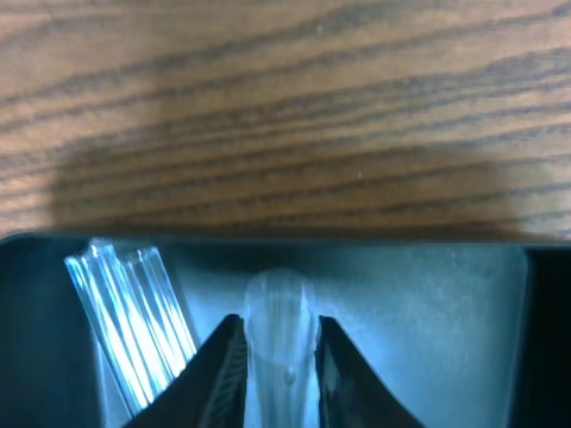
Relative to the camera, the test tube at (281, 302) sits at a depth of 14.5 cm.
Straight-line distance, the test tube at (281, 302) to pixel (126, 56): 10.5 cm.
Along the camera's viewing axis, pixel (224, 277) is 14.6 cm out.
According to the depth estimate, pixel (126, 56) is 13.7 cm from the camera.
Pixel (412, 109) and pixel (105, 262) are 12.5 cm apart.
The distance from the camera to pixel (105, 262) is 14.5 cm.
